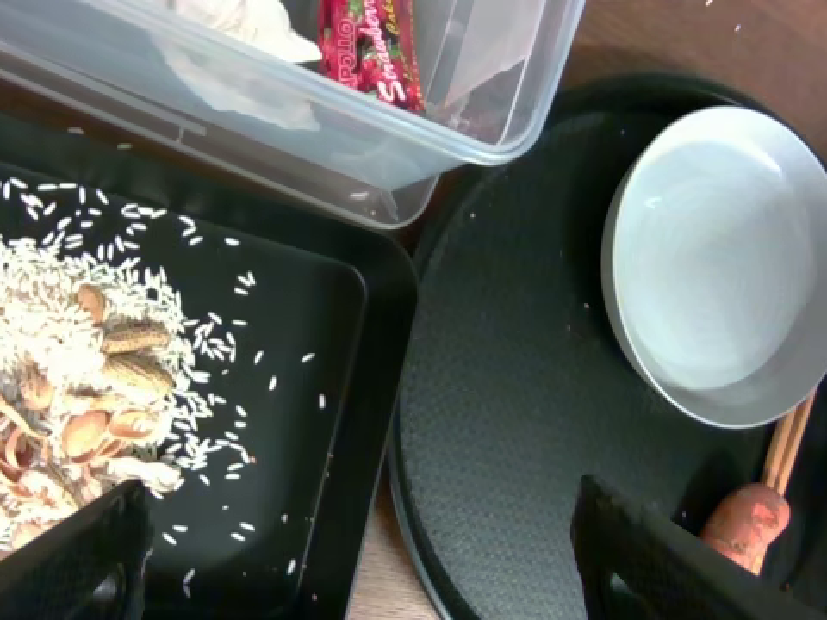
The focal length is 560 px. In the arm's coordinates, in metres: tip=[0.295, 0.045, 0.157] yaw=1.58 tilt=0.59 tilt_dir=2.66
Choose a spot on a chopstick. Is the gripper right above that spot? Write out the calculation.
Chopstick: at (788, 433)
Spot straight below the gripper: (258, 406)
Error right in the image ≈ 0.334 m
Error up in the image ≈ -0.027 m
Image right, in the arm's axes = (cos(yaw), sin(yaw)) = (cos(1.58), sin(1.58)) = (-0.009, 1.000)
Image up, in the arm's axes = (-sin(yaw), cos(yaw)) = (-1.000, -0.009)
Move = error right × image right + error up × image up = 0.334 × (-0.009, 1.000) + (-0.027) × (-1.000, -0.009) = (0.024, 0.334) m
Target = tip + move = (0.295, 0.045) + (0.024, 0.334) = (0.319, 0.379) m
Distance to move = √(0.024² + 0.334²) = 0.335 m
Lined up (within 0.02 m)? 0.335 ≥ 0.02, so no
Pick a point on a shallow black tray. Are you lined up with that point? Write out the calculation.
Shallow black tray: at (531, 412)
Spot straight below the gripper: (258, 406)
Error right in the image ≈ 0.144 m
Error up in the image ≈ -0.007 m
Image right, in the arm's axes = (cos(yaw), sin(yaw)) = (cos(1.58), sin(1.58)) = (-0.009, 1.000)
Image up, in the arm's axes = (-sin(yaw), cos(yaw)) = (-1.000, -0.009)
Move = error right × image right + error up × image up = 0.144 × (-0.009, 1.000) + (-0.007) × (-1.000, -0.009) = (0.006, 0.144) m
Target = tip + move = (0.295, 0.045) + (0.006, 0.144) = (0.301, 0.189) m
Distance to move = √(0.006² + 0.144²) = 0.144 m
Lined up (within 0.02 m)? 0.144 ≥ 0.02, so no
